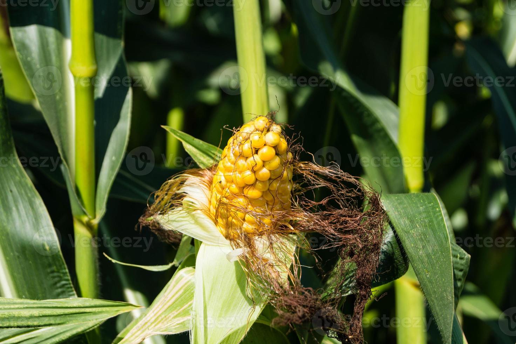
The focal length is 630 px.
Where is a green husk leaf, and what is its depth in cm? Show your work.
Location: (221, 298)
Edges: (214, 246), (226, 342)
Size in the image = √((226 - 214)² + (342 - 246)²) = 97 px
Physical size ≈ 5.0 cm
Depth = focal length · physical size / size in the image = 630 · 5.0 / 97 = 32.5 cm
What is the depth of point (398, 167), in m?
0.436
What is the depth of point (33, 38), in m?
0.430
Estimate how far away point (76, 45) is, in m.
0.377
